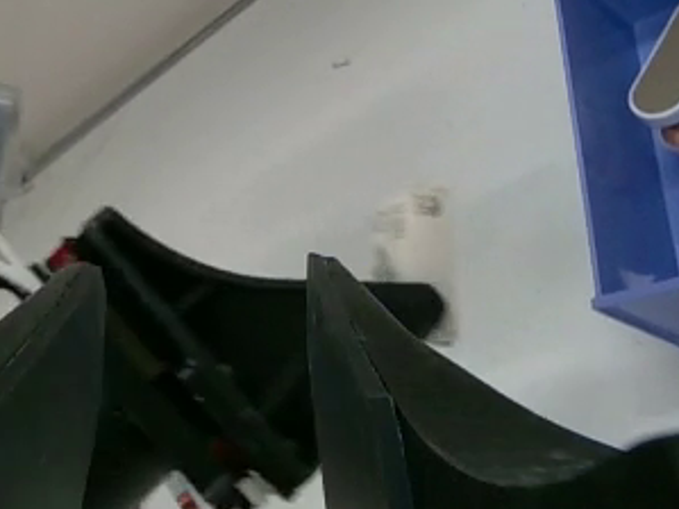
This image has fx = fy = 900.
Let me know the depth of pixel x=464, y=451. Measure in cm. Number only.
7
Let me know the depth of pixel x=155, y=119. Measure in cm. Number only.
78
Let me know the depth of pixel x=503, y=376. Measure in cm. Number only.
45
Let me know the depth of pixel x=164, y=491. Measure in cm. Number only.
61
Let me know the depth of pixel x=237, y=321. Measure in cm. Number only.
28
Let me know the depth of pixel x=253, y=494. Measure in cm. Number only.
27
